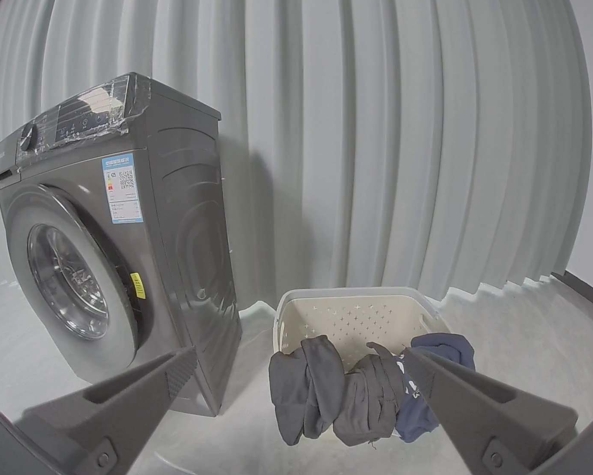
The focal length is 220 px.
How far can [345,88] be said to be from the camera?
0.684 metres

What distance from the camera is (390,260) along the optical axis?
3.214 feet

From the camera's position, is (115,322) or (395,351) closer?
(115,322)

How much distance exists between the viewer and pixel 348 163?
796 millimetres

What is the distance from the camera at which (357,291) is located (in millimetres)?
583

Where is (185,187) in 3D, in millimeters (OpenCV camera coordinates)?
(-232, -104, 435)

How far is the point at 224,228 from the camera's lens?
688 millimetres

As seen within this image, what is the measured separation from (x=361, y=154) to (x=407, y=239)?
0.412 meters

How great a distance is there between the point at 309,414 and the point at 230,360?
45.6 centimetres

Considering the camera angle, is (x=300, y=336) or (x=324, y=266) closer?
(x=300, y=336)

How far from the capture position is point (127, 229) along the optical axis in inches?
12.40

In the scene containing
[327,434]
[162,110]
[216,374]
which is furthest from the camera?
[216,374]

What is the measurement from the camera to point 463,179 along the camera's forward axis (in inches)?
31.49

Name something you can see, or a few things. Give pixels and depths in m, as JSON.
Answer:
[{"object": "basket", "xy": [356, 311], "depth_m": 0.591}, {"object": "draped clothes", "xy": [351, 397], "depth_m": 0.326}]

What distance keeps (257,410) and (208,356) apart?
0.241 m

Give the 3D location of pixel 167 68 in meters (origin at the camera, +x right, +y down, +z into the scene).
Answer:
(-0.472, -0.621, 0.629)

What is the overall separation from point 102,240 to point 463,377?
0.474 m

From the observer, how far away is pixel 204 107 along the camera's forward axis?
1.621ft
